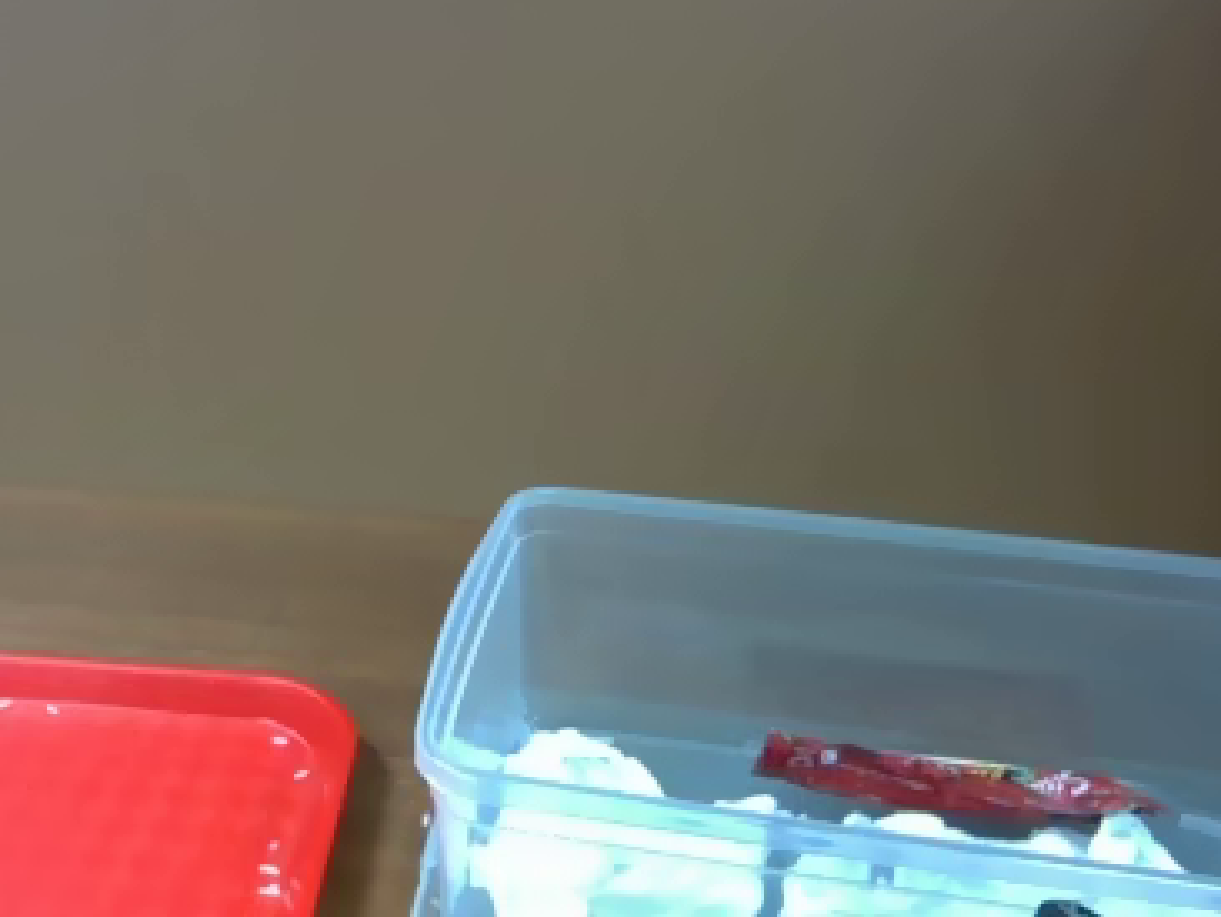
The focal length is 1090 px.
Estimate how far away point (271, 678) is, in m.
0.442
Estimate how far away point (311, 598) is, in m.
0.539
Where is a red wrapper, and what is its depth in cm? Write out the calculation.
Pixel: (895, 778)
Endpoints: (759, 760), (1156, 811)
Size in the image = √((1156 - 759)² + (811 - 760)²) = 400 px
True size ≈ 14.2 cm
Distance from the camera = focal length × true size / size in the image = 1090 × 14.2 / 400 = 38.7 cm
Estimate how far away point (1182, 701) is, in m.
0.397
